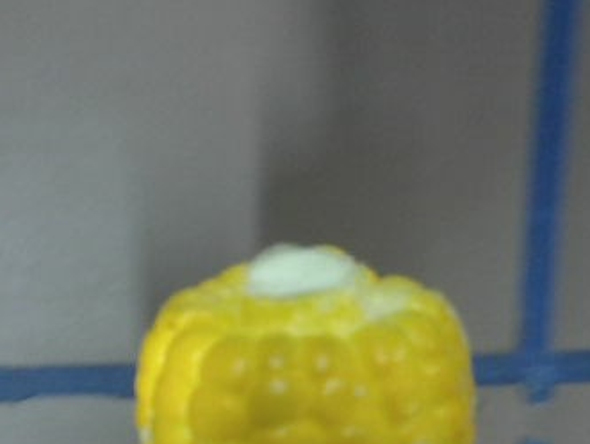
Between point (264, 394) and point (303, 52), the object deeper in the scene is point (303, 52).
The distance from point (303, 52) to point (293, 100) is 1.3 cm.
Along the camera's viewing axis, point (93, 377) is 22.4 cm out.
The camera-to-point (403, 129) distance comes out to 22.8 cm.
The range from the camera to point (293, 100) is 22.3 cm.
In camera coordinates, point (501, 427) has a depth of 24.2 cm.
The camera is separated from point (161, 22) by 21.6 cm.
